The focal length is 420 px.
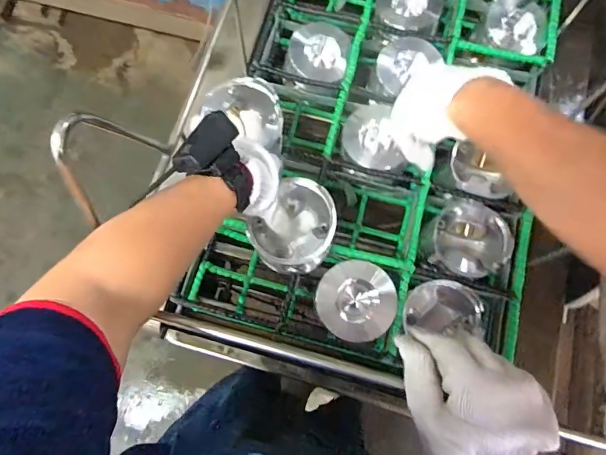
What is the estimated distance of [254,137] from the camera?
0.54 m

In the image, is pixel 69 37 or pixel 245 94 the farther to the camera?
pixel 69 37

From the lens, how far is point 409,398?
0.34m

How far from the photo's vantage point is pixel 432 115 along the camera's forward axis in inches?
17.90

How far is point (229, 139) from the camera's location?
40.8cm

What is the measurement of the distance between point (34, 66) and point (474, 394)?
1850 mm

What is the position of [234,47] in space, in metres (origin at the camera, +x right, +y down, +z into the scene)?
(-0.119, -0.313, 0.733)

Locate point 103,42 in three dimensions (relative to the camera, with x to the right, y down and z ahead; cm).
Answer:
(-76.0, -70.4, 158.8)

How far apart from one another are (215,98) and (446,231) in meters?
0.40

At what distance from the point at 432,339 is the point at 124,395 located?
3.848 feet

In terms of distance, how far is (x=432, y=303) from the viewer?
610 millimetres

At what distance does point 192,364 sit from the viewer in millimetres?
1313

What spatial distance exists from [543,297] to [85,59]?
170.0 cm

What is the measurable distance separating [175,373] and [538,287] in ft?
3.42

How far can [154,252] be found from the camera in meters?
0.35

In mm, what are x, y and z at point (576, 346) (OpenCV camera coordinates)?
(407, 177, 637)

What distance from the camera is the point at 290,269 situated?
56.4 cm

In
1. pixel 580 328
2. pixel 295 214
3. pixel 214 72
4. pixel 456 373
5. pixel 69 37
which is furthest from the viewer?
pixel 69 37

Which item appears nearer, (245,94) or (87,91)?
(245,94)

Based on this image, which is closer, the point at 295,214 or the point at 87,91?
the point at 295,214

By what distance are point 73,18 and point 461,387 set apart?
1.83m

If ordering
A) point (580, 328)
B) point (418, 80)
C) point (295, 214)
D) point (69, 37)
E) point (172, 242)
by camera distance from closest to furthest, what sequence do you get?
1. point (172, 242)
2. point (418, 80)
3. point (295, 214)
4. point (580, 328)
5. point (69, 37)

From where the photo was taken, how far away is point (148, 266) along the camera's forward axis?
1.125 ft
